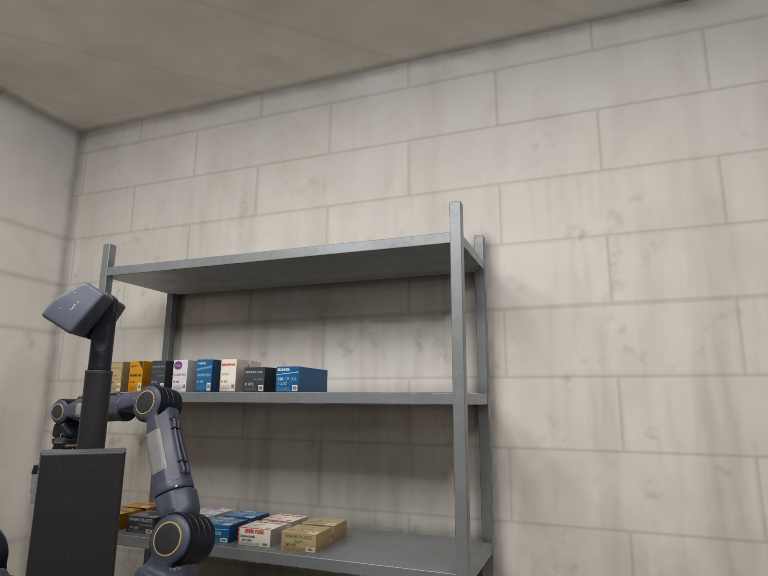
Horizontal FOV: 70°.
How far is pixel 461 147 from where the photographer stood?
1.800 m

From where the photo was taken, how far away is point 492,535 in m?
1.507

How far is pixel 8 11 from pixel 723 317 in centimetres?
226.9

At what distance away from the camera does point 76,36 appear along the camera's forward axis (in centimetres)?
181.4

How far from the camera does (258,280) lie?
6.017ft

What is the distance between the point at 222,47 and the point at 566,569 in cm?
191.7

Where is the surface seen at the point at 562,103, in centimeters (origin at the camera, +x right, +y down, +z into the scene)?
(55.5, -57.4, 170.8)

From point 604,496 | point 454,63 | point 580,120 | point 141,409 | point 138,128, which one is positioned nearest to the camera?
point 141,409

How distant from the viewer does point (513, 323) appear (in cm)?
163.0

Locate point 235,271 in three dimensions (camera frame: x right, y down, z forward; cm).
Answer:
(-46.2, -5.1, 170.9)

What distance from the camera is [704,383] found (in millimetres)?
1427

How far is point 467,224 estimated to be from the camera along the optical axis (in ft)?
5.712

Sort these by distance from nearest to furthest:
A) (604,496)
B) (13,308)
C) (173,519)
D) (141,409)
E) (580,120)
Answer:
1. (173,519)
2. (141,409)
3. (604,496)
4. (580,120)
5. (13,308)

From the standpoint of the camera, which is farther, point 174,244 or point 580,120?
point 174,244

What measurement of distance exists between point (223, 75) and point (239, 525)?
5.049 feet

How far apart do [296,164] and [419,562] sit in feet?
4.522

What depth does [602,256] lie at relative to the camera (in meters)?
1.578

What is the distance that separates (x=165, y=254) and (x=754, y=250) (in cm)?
196.9

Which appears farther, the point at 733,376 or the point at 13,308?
the point at 13,308

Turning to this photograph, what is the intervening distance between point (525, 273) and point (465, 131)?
52.1 cm

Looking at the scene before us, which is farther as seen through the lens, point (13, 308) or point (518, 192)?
point (13, 308)

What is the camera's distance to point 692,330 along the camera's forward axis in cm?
146.0

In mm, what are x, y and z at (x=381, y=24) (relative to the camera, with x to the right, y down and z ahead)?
(-8, -837, 1745)
